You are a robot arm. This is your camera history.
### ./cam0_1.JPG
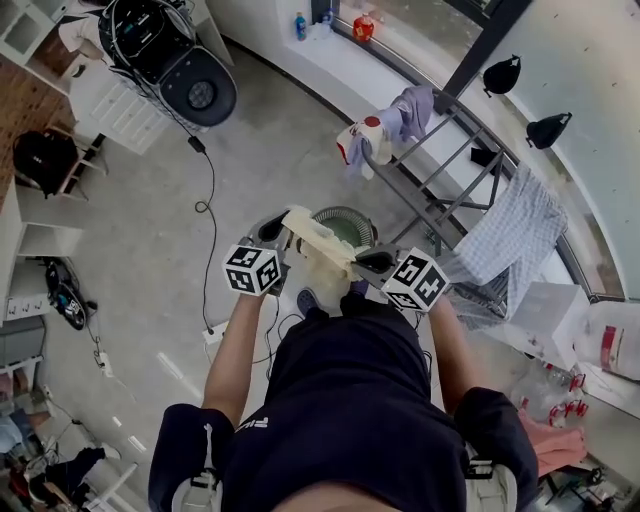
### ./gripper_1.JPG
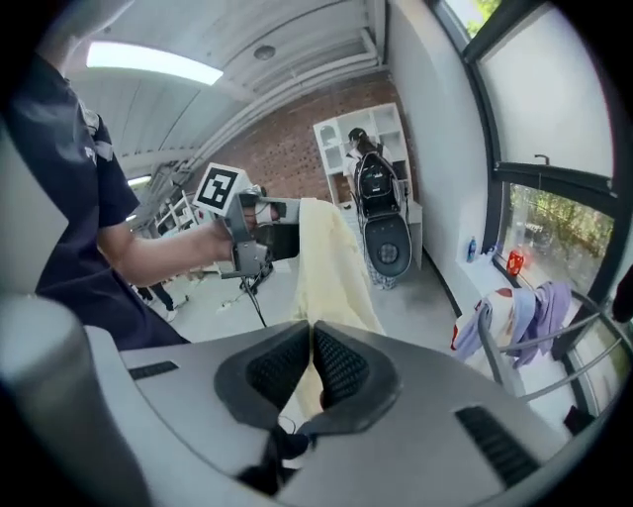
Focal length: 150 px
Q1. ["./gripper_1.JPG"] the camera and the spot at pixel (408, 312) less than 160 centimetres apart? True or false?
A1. True.

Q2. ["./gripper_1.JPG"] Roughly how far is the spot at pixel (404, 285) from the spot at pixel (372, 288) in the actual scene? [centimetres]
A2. 35 centimetres.

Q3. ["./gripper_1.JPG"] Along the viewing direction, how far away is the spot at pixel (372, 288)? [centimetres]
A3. 156 centimetres.

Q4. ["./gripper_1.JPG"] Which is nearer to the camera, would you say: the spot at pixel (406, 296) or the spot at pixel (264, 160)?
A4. The spot at pixel (406, 296).

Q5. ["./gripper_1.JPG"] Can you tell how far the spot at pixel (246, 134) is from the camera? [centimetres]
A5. 214 centimetres.

